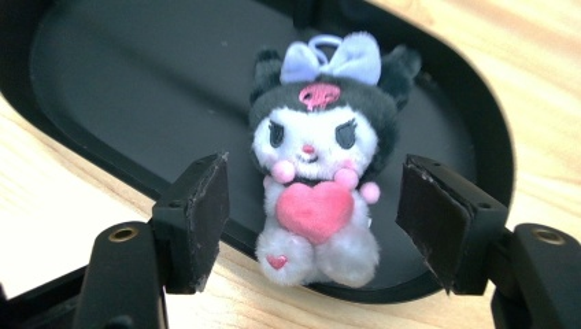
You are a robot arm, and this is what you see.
1. Depth estimate for the black oval tray located at x=136, y=76, please.
roughly 7.3 inches
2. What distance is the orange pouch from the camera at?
I can't answer that: there isn't an orange pouch in the photo.
3. Tell me the distance between the camera and the small plush toy.
roughly 5.1 inches
